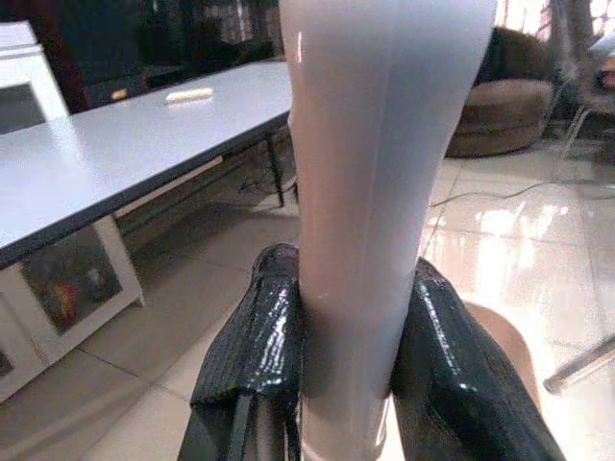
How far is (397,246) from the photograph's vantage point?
6.1cm

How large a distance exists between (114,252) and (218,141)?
2.469ft

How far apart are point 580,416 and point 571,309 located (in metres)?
0.332

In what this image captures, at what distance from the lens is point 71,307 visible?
3.638ft

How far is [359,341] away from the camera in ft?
0.230

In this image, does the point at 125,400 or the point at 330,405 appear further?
the point at 125,400

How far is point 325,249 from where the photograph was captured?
0.202 ft

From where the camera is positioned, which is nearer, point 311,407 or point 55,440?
point 311,407

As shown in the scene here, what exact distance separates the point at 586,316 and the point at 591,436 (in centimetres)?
35.6

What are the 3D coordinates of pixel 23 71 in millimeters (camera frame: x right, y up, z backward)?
(-701, 391, -946)

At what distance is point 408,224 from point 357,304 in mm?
16

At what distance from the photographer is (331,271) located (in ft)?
0.206

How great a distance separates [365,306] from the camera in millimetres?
66

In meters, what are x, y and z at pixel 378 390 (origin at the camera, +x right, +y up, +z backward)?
(0.014, -0.033, -0.081)

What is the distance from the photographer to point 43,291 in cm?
104.3

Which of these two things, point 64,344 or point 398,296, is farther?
point 64,344

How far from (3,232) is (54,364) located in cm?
89.7

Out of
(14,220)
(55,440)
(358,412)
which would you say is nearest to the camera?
(358,412)

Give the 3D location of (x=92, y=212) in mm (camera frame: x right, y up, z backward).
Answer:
(-261, 23, -466)

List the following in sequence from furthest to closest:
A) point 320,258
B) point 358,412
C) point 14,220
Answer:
point 14,220
point 358,412
point 320,258

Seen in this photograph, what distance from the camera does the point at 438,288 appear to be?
0.249 ft

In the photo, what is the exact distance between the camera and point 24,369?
3.336 feet

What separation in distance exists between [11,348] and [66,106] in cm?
65.2
